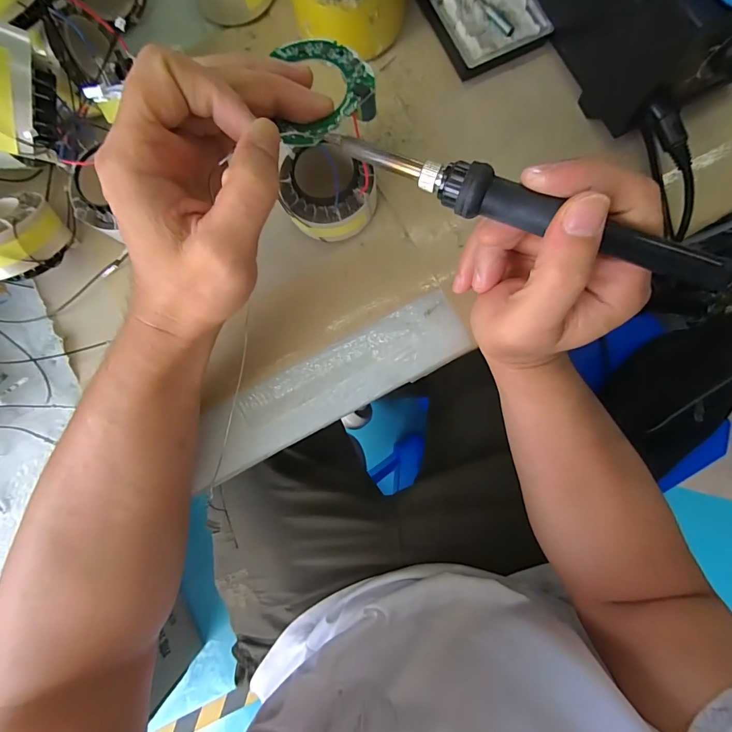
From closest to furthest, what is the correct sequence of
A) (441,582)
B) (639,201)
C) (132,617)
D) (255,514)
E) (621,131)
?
(639,201)
(132,617)
(621,131)
(441,582)
(255,514)

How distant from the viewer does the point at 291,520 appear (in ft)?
1.305

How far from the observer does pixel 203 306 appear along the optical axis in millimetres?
187

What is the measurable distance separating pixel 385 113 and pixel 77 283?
26.8cm

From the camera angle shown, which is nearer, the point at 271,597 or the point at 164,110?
the point at 164,110

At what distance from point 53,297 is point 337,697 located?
0.384m

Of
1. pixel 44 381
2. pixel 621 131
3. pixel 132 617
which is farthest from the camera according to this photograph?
pixel 44 381

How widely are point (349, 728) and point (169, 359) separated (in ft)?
0.924

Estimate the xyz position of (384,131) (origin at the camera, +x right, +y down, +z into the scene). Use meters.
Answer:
(0.014, -0.179, 0.298)

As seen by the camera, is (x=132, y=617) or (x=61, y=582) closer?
(x=61, y=582)

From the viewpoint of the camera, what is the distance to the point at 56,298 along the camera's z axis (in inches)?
11.80

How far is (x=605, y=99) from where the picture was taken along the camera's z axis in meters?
0.268

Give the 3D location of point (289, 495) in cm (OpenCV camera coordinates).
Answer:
(-7.8, 13.2, 40.0)

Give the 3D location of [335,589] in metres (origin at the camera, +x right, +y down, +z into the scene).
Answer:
(-0.031, 0.227, 0.397)

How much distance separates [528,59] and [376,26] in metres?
0.120

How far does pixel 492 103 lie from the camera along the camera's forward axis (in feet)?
0.967

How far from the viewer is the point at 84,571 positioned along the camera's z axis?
21.7cm

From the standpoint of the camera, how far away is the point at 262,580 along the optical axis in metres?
0.401

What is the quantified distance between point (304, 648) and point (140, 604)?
0.652 ft

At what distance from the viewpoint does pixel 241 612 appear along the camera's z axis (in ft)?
1.361

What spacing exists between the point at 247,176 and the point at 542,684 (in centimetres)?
34.2

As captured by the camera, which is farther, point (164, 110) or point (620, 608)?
point (620, 608)

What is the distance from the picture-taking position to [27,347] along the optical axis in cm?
29.8
